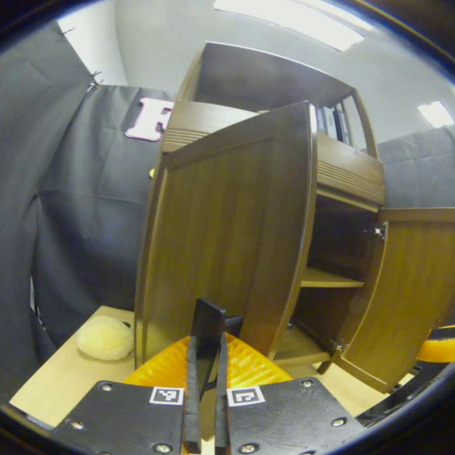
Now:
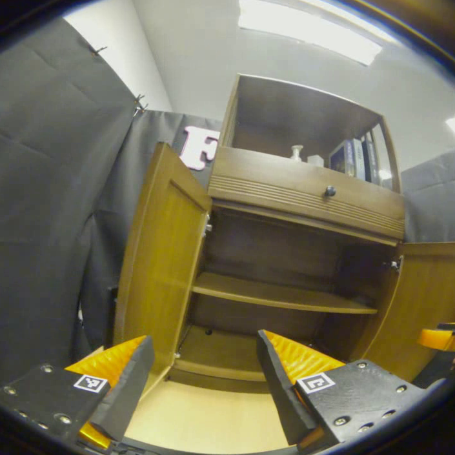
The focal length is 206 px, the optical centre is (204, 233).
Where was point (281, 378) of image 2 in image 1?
on the gripper
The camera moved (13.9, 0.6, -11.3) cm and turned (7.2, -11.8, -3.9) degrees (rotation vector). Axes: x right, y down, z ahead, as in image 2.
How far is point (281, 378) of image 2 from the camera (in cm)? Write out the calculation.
In image 1: it moves with the camera, so can't triangulate
Depth ≈ 8.0 cm
